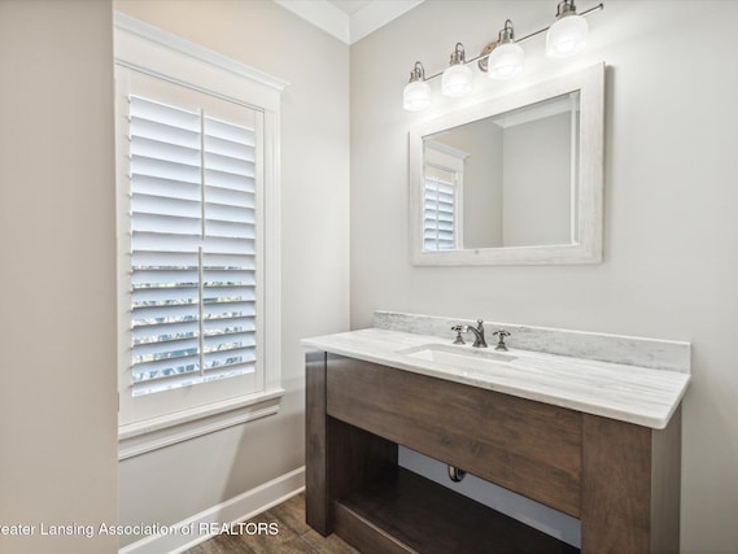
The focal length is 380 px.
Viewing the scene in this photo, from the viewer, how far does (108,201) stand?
0.59 m

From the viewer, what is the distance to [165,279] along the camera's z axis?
5.18 ft

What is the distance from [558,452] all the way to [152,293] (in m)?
1.53

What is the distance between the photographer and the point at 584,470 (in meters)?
1.02

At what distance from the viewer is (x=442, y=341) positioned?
6.09ft

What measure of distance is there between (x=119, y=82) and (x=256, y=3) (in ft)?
2.81

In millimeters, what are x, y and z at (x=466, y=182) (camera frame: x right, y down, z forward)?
(471, -460, 1885)

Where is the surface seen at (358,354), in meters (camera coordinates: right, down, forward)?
(-0.04, 0.31, 1.55)

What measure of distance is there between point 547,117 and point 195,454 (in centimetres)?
209

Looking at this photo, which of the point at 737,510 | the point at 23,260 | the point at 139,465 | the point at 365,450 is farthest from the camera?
the point at 365,450

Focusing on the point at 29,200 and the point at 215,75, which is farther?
the point at 215,75

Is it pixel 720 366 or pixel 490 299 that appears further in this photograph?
pixel 490 299

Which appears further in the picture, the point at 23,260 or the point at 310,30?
the point at 310,30

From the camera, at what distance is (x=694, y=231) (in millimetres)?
1286

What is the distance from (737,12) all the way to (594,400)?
1.27m

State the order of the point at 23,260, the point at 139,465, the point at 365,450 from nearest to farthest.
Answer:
the point at 23,260 < the point at 139,465 < the point at 365,450

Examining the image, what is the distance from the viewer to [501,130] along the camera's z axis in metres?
1.73

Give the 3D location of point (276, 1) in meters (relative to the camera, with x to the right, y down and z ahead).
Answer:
(-0.48, -1.43, 1.98)

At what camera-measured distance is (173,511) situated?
1634mm

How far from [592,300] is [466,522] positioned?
3.53 feet

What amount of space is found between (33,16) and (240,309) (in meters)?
1.42

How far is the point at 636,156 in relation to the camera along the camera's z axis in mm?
1386

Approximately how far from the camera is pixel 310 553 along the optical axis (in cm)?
163
